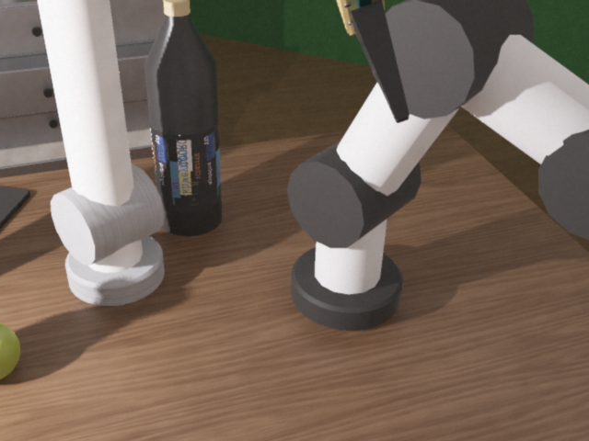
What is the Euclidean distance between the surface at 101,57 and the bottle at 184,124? It comes to 7.2 inches.
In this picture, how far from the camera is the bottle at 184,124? I'd say 34.9 inches.
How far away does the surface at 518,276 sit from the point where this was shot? Depth: 36.6 inches.
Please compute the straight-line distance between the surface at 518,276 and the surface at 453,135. Around 15.1 inches.
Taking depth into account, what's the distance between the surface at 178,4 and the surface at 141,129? roughly 64.2 inches
